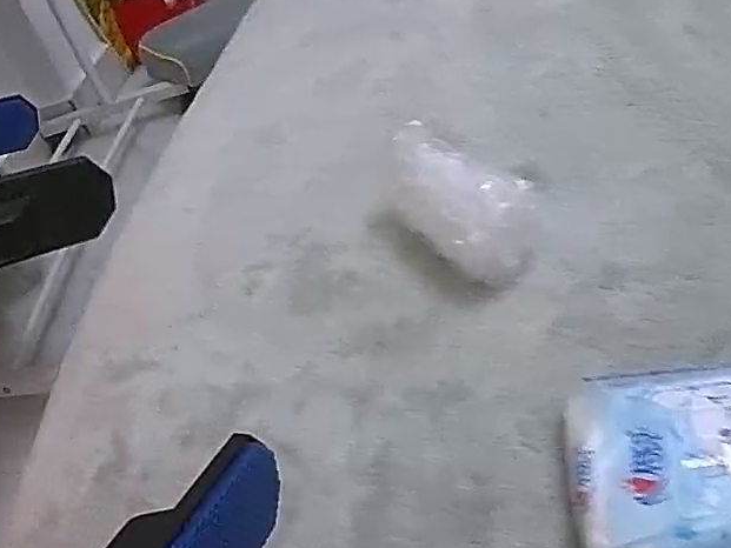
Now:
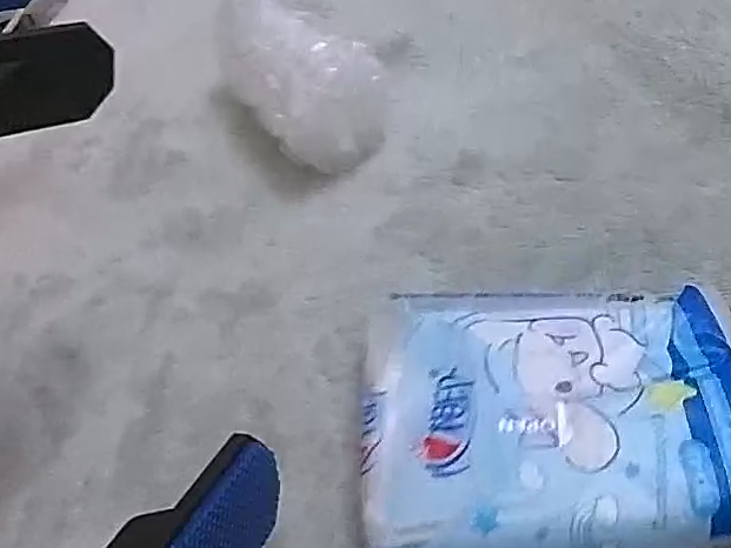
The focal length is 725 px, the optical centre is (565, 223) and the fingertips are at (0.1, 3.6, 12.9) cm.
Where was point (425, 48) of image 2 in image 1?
[553, 175]
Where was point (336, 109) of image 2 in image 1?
[506, 236]
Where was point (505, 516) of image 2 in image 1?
[698, 526]
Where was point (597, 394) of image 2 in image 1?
out of view
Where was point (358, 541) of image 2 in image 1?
out of view
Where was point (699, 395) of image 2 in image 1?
out of view
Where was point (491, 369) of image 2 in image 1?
[673, 425]
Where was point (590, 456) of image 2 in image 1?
out of view
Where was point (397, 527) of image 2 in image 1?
[619, 544]
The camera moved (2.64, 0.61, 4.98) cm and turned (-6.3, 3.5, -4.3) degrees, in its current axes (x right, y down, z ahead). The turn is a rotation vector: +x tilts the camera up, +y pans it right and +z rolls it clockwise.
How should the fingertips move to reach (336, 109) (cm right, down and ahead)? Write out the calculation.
In image 1: (506, 236)
Lens distortion: too large to triangulate
Estimated depth ≈ 17.5 cm
Right of the camera ≈ -5.8 cm
Down from the camera ≈ -2.9 cm
From the fingertips = (right, down, depth) − fingertips = (-5.8, -2.9, 17.5) − (0.1, 3.6, 12.9) = (-5.9, -6.5, 4.6) cm
Between the fingers? no
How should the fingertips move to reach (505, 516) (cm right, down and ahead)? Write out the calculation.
In image 1: (698, 526)
Lens distortion: too large to triangulate
Estimated depth ≈ 11.2 cm
Right of the camera ≈ -1.0 cm
Down from the camera ≈ 4.8 cm
From the fingertips = (right, down, depth) − fingertips = (-1.0, 4.8, 11.2) − (0.1, 3.6, 12.9) = (-1.1, 1.2, -1.7) cm
Between the fingers? yes
